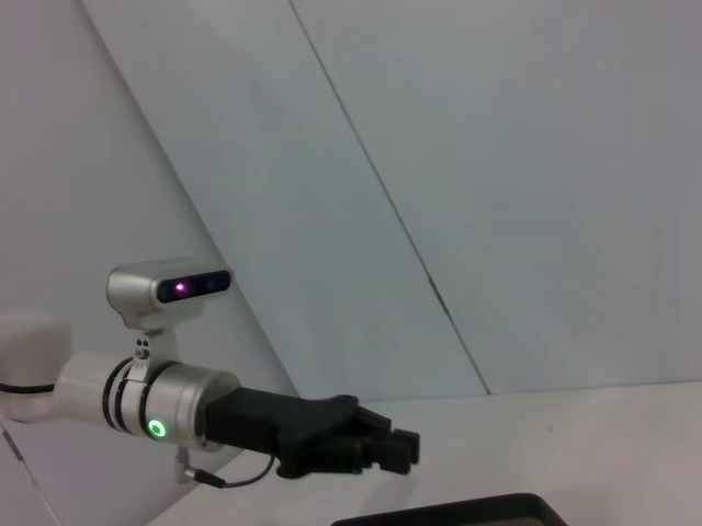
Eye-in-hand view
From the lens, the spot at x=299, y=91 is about 0.768m away.
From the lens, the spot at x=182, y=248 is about 1.053m away.
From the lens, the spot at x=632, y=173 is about 0.557m away.
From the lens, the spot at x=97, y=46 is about 0.971m away.
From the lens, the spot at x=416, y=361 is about 0.831m away.
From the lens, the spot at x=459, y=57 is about 0.614m away.
